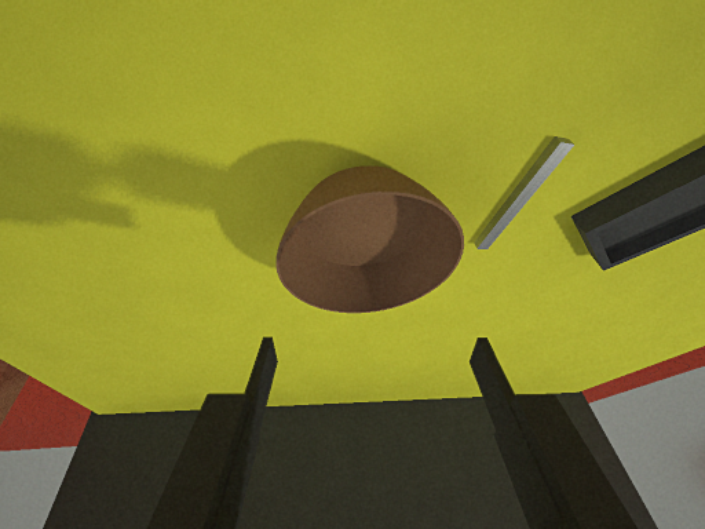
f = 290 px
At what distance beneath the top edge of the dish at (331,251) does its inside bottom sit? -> about 1.4 inches
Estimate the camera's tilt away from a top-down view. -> about 52°
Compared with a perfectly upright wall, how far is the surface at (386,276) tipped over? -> about 20°
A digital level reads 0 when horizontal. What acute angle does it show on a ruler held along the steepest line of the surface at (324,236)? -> about 0°
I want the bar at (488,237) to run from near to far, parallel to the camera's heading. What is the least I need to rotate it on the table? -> about 16°
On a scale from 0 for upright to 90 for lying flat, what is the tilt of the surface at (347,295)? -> about 15°
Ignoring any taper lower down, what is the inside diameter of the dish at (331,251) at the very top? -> about 4.4 inches
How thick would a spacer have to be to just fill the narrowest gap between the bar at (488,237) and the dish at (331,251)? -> about 1.9 inches
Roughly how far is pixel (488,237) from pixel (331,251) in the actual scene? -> about 4.8 inches
